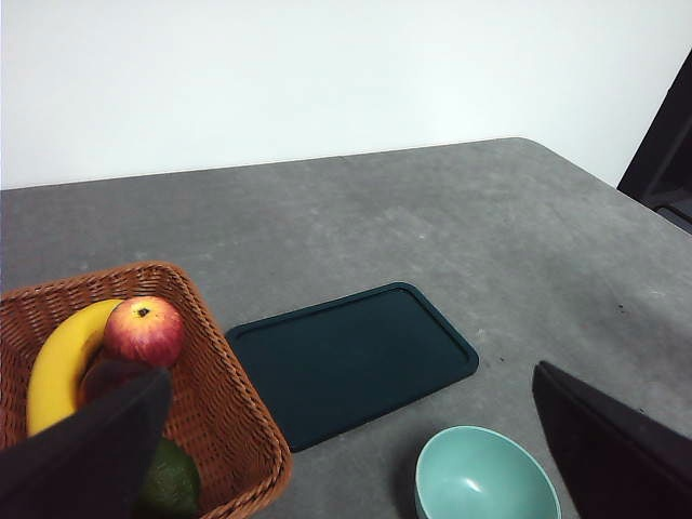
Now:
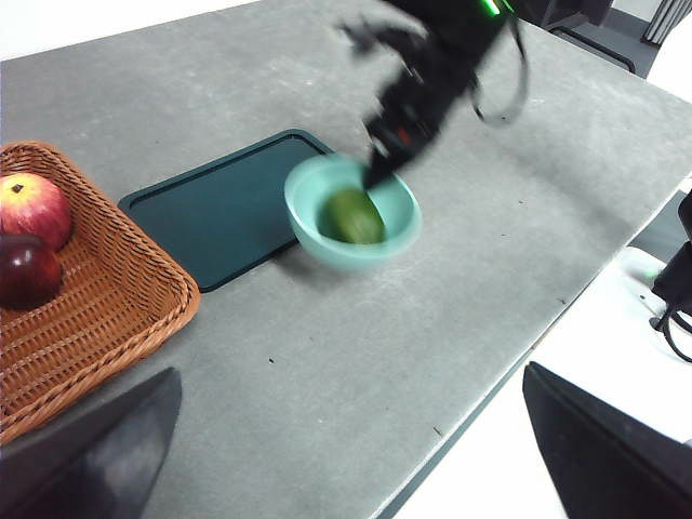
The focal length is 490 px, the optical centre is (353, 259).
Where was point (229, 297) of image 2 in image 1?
[314, 464]
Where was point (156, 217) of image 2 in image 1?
[257, 355]
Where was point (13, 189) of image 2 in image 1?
[139, 313]
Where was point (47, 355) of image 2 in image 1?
hidden
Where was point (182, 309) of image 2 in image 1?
[272, 483]
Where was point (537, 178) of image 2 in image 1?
[660, 384]
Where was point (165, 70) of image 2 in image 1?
[292, 205]
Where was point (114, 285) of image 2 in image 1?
[204, 427]
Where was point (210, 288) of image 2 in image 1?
[297, 448]
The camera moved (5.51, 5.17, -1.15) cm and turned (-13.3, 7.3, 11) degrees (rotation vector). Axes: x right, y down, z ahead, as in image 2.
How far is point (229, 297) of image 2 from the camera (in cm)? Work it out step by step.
Same point in image 1: (314, 464)
Lens distortion: small
With the camera's turn undone = (314, 464) rotated by (13.3, -7.3, -11) degrees = (283, 352)
Shift in y = 352 − 297 = 55 px
Pixels from centre = 352 − 259 = 93 px
Depth = (focal length × move down − pixels from centre × move ahead) / shift = (490 × 5.17 − 93 × (-1.15)) / 55 = (2533.3 − (-106.95)) / 55 = 2640.25 / 55 = 48.0 cm
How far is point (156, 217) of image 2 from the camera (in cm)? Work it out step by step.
Same point in image 1: (257, 355)
Lens distortion: small
With the camera's turn undone = (257, 355) rotated by (13.3, -7.3, -11) degrees = (203, 264)
Shift in x = 203 − 156 = 47 px
Pixels from centre = 203 − 353 = -150 px
Depth = (focal length × move right − pixels from centre × move ahead) / shift = (490 × 5.51 − (-150) × (-1.15)) / 47 = (2699.9 − 172.5) / 47 = 2527.4 / 47 = 53.8 cm
